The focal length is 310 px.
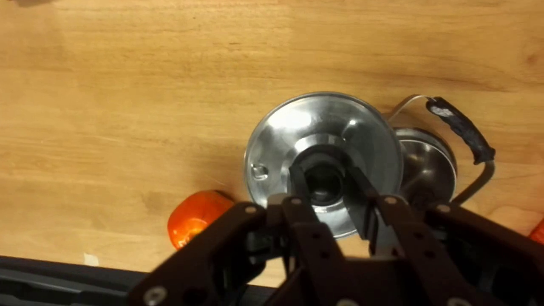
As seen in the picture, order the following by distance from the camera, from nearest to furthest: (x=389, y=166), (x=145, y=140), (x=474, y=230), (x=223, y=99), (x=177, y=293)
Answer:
(x=177, y=293) < (x=474, y=230) < (x=389, y=166) < (x=223, y=99) < (x=145, y=140)

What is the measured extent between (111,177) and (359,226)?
36.9 centimetres

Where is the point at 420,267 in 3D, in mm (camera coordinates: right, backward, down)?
(40, -84, 30)

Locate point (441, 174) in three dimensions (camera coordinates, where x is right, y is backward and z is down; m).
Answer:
(0.154, -0.286, 0.018)

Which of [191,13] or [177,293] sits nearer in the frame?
[177,293]

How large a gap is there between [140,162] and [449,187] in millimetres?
353

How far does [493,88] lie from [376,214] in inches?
10.67

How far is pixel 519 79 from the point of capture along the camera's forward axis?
30.7 cm

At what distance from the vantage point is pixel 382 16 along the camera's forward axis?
0.300 meters

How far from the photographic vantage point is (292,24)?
0.313 metres

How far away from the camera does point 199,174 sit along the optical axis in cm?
39.7

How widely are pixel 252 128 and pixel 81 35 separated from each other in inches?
8.40

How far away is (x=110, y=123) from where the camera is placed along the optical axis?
1.261 feet

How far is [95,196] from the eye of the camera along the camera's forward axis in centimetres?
43.4

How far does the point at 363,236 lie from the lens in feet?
0.487

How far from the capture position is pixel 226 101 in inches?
13.92

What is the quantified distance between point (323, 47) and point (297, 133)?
169mm

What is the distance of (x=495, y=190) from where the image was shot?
355 millimetres

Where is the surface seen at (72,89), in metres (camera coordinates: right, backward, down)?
(-0.240, -0.372, -0.078)

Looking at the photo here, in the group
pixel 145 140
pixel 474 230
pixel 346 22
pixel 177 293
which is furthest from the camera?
pixel 145 140

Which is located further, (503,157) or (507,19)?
(503,157)

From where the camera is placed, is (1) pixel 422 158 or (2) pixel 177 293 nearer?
(2) pixel 177 293

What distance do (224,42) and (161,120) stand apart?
4.79 inches
